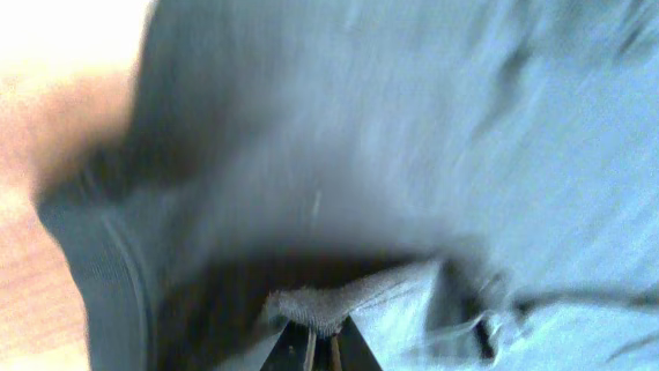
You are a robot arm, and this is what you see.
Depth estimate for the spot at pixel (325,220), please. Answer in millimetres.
152 mm

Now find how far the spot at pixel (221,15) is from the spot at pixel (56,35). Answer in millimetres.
50 mm

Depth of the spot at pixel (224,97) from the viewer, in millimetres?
130 mm

